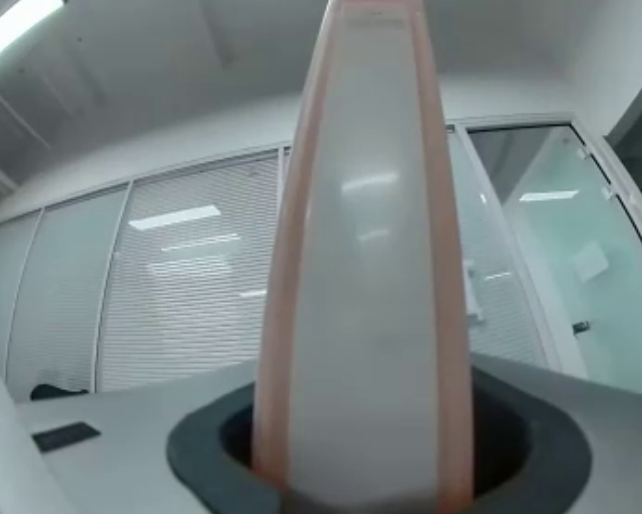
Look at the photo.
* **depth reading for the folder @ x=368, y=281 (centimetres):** 7
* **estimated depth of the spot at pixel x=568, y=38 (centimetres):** 129
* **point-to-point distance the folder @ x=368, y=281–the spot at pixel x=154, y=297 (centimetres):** 159
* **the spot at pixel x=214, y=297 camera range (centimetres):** 133
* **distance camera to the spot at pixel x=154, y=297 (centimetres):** 139
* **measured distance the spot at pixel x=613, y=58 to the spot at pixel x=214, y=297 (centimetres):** 290
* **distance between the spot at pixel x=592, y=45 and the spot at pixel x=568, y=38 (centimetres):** 30
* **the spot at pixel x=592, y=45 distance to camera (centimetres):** 109
